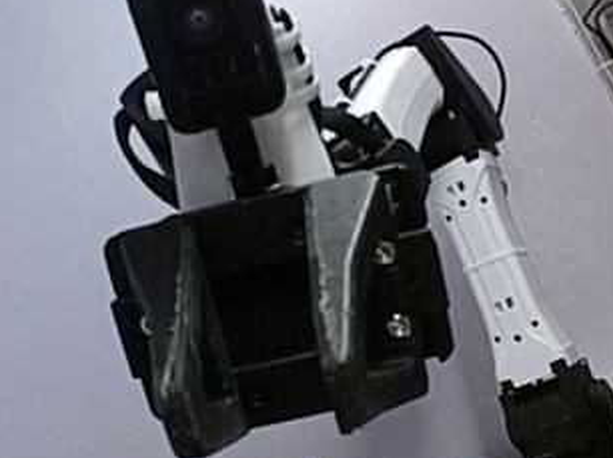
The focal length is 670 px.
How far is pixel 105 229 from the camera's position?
0.780m

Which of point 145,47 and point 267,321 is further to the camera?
point 267,321

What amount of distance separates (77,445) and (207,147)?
2.422ft

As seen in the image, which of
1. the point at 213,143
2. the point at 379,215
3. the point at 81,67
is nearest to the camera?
the point at 379,215

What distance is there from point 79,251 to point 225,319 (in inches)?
24.95

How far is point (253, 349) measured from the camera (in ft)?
0.667

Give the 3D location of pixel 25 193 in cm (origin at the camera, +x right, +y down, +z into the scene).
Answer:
(-35.0, -4.4, 78.8)

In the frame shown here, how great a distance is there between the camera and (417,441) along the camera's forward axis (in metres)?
0.738

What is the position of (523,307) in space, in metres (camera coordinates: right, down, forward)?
(0.171, 0.062, 0.510)

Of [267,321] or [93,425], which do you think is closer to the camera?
[267,321]

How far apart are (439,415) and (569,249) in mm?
238

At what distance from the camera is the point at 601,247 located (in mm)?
719

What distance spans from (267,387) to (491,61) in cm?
60.4

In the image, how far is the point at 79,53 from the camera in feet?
2.499

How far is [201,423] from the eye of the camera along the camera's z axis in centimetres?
13.5

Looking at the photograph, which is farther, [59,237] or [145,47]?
[59,237]

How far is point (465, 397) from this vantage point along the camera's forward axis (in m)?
0.728

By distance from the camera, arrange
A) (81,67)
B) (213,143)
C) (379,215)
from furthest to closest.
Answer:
(81,67) > (213,143) > (379,215)

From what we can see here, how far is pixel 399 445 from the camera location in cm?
74.1

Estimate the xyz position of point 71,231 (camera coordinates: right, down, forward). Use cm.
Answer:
(-28.6, 0.3, 78.6)

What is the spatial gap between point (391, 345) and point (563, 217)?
0.600 metres

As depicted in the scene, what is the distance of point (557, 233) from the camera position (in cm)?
72.3

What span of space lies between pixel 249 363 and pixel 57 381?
2.286 ft
